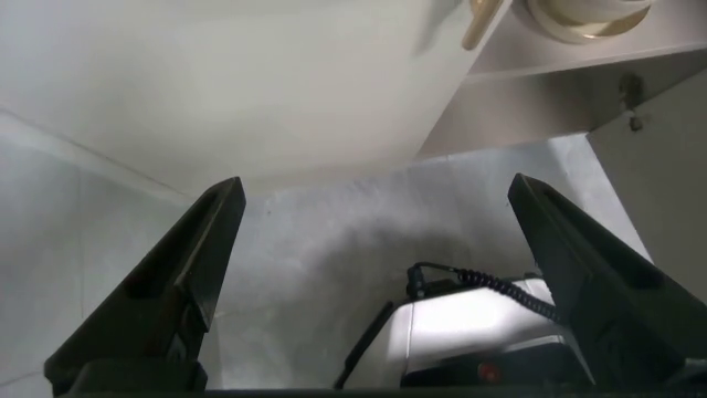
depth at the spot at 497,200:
80 cm.
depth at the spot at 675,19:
44 cm.
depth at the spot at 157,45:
21 cm.
